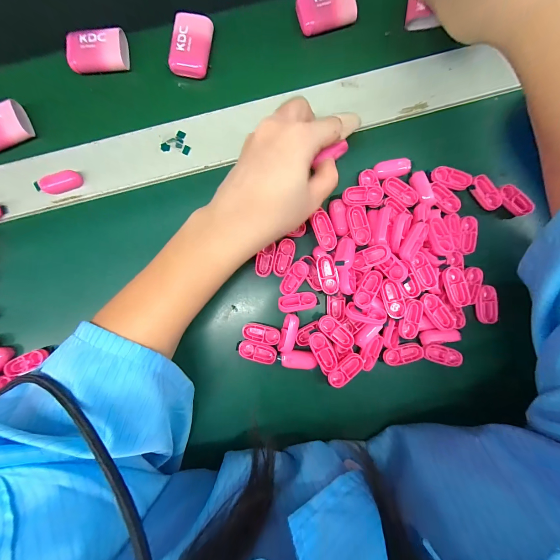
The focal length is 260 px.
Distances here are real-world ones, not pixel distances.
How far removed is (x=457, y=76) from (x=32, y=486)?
0.43 metres

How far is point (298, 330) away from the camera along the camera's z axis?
23.5cm

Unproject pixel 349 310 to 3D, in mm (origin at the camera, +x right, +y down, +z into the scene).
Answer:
(59, 26, 223)

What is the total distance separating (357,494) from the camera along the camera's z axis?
0.17 metres

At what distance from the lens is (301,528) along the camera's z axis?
0.15m

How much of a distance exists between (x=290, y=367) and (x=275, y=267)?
0.09 metres

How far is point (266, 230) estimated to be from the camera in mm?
182

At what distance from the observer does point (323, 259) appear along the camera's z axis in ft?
0.73

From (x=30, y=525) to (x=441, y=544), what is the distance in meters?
0.22

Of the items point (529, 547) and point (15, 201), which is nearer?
point (529, 547)

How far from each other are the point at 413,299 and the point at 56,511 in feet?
0.88

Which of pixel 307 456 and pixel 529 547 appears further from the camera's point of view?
pixel 307 456

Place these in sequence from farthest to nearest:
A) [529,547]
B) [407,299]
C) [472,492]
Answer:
[407,299]
[472,492]
[529,547]

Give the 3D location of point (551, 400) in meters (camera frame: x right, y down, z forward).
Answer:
(0.187, 0.083, 0.181)

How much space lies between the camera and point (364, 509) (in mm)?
164

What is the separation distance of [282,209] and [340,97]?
147 millimetres

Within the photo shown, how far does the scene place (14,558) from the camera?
0.12m

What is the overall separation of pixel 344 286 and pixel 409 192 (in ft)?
0.35

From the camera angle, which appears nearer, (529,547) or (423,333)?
(529,547)

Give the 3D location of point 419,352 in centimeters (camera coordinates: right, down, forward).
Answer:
(12.4, 6.5, 23.5)

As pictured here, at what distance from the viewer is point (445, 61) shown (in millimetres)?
250

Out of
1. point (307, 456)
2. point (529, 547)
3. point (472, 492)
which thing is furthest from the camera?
point (307, 456)

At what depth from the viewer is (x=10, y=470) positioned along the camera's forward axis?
0.464 ft
